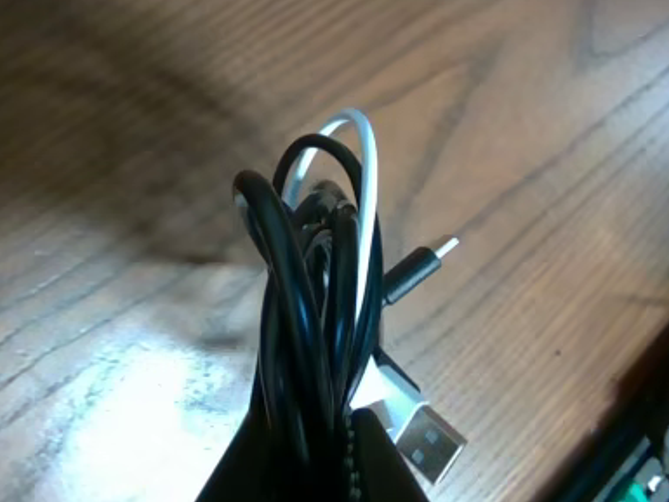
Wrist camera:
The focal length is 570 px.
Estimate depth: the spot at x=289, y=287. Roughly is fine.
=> Roughly 8 cm.
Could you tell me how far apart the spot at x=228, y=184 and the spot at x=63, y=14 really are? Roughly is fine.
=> That's roughly 7 cm.
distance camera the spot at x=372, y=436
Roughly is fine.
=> Around 8 cm.
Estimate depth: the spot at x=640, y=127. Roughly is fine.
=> Approximately 29 cm.
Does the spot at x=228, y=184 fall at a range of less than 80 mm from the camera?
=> no
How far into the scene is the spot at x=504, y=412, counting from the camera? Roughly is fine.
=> Depth: 27 cm.
